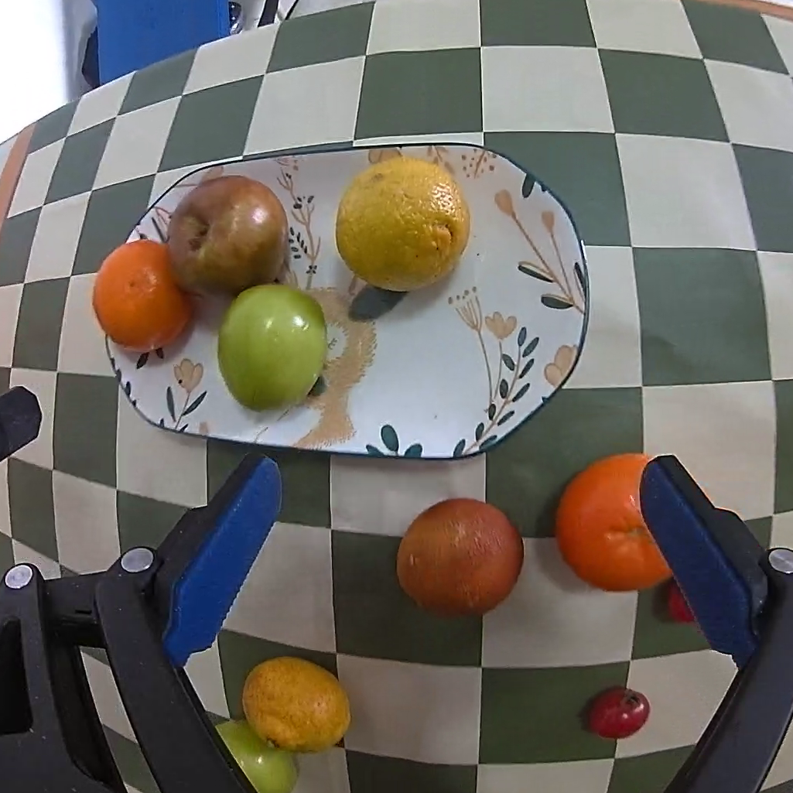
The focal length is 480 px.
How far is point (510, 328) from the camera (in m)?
0.233
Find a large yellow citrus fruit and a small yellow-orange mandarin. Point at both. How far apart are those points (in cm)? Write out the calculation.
Large yellow citrus fruit: at (402, 222), depth ~ 19.2 cm
Small yellow-orange mandarin: at (296, 704), depth ~ 16.7 cm
Gap in the image plane ~ 23.2 cm
Depth gap = 19.2 - 16.7 = 2.5 cm
Distance = sqrt(gap in the image plane**2 + depth gap**2) = sqrt(23.2**2 + 2.5**2) = 23.3 cm
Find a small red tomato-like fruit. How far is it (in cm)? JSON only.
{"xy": [619, 712], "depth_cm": 17.3}
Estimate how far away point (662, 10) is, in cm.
28.3
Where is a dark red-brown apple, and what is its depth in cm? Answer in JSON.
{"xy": [228, 245], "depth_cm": 20.1}
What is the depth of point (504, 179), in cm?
23.5
